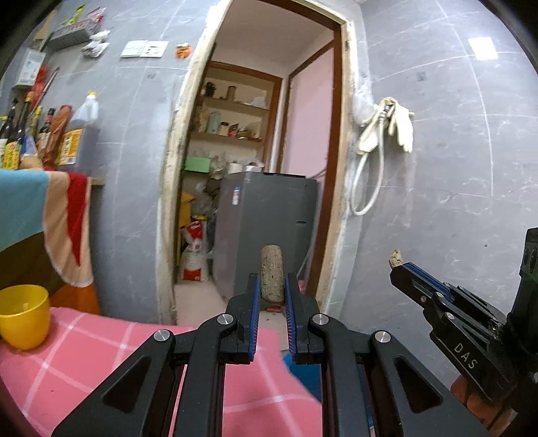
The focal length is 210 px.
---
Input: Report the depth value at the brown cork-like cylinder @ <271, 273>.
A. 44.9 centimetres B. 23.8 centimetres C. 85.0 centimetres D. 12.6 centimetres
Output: D
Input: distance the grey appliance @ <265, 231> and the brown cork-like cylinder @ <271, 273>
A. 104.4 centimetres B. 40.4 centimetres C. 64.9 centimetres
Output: A
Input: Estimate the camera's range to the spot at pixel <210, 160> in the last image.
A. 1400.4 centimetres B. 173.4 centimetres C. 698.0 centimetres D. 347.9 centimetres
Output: B
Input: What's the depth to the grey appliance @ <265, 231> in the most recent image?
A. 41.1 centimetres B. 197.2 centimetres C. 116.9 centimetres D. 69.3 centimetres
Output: C
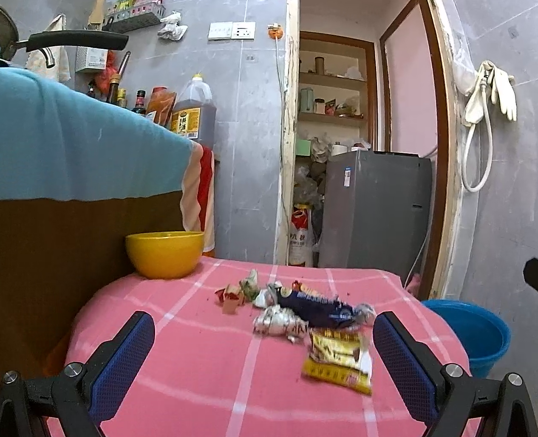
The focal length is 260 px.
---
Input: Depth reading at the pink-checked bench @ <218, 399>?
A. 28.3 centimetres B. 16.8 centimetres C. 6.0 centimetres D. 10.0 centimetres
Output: B
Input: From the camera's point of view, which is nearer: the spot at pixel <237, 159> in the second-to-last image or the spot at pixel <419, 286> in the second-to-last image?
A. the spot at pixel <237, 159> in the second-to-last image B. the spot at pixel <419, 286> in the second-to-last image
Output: B
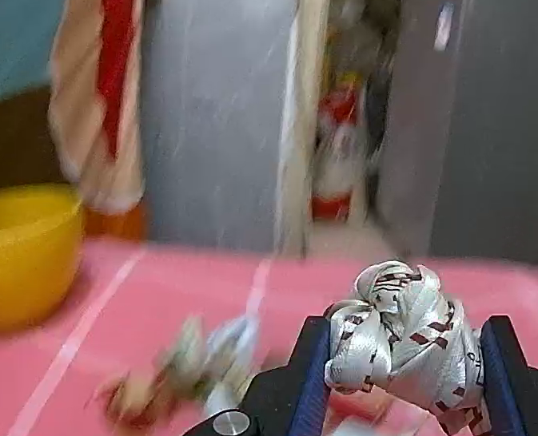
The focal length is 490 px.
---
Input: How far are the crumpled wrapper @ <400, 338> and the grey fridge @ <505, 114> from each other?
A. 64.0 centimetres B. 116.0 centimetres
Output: B
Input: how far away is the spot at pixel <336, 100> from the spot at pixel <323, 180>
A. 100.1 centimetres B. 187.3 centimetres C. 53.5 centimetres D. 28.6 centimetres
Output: D
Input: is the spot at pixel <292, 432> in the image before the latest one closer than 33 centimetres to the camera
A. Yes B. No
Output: A
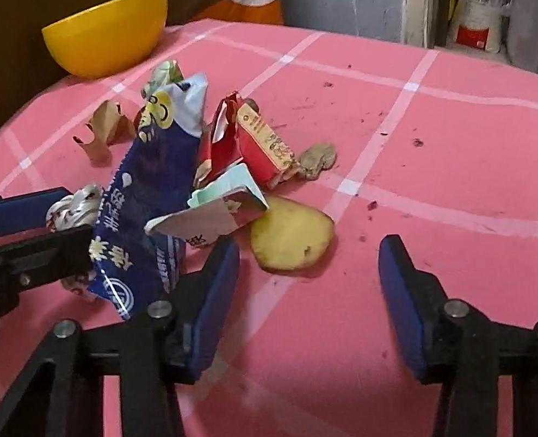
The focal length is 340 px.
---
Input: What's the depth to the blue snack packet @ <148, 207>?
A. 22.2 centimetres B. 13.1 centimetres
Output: B
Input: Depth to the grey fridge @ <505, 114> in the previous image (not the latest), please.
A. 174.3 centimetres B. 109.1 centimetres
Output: B
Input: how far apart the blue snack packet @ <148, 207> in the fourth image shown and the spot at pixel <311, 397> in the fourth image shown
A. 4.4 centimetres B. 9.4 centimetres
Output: B
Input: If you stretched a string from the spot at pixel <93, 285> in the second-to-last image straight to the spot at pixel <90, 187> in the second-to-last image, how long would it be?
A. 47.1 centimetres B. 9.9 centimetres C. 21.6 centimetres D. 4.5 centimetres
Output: C
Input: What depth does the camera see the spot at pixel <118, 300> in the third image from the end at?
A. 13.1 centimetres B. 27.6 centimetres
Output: B
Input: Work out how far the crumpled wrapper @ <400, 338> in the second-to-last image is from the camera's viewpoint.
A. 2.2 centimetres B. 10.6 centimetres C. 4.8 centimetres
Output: B
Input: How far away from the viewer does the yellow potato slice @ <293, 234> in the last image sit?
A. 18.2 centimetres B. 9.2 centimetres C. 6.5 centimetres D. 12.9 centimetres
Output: D
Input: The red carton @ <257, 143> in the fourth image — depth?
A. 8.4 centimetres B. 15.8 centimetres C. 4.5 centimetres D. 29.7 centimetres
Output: B
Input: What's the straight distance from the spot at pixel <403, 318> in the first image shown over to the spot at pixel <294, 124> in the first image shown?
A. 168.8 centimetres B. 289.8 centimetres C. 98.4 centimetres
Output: A
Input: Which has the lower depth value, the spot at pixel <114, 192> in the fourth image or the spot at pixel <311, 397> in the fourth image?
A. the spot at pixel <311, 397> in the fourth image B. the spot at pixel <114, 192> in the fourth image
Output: A
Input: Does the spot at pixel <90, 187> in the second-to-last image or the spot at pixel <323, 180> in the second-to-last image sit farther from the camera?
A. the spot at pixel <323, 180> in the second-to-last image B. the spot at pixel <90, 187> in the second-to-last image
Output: A
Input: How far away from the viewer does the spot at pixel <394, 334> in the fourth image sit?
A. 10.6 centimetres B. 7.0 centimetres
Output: A
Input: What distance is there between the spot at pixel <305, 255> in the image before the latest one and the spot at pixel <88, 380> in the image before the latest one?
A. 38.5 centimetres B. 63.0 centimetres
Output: B
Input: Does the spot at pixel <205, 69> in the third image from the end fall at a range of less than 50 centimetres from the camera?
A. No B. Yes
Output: A
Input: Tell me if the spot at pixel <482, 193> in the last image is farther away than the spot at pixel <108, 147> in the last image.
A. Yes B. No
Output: B
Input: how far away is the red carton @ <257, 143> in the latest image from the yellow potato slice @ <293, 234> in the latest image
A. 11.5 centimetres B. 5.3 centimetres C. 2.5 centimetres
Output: B
